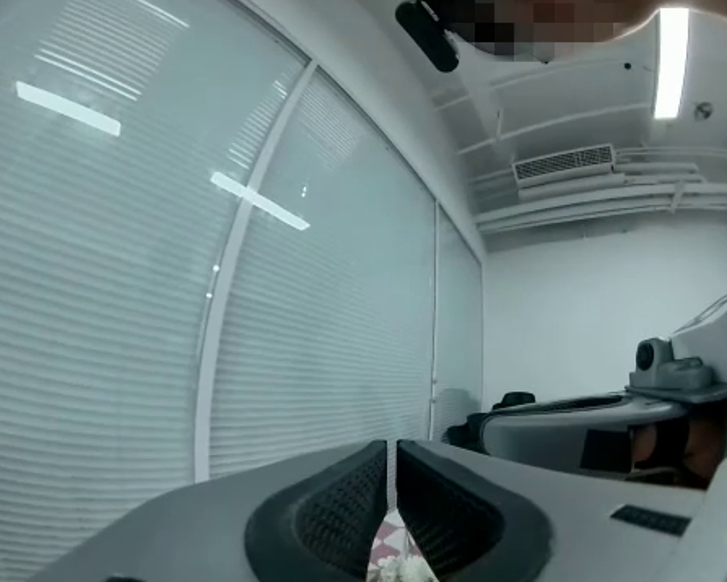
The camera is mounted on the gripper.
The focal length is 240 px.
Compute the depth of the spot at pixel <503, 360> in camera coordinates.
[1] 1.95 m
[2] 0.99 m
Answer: 1
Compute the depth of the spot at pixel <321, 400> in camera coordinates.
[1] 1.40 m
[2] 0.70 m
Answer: 2
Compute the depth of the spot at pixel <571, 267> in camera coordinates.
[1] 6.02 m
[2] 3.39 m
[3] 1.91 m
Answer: 3
